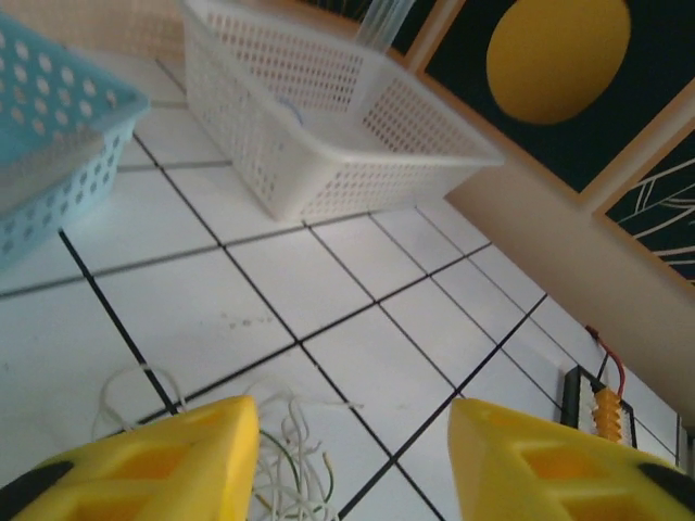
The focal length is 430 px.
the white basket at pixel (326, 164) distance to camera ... 31.9 cm
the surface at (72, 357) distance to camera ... 22.4 cm
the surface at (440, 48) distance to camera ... 66.7 cm
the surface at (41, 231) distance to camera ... 25.1 cm
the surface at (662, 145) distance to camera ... 52.4 cm
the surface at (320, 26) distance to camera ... 64.2 cm
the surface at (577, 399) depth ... 39.8 cm
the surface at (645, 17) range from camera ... 50.9 cm
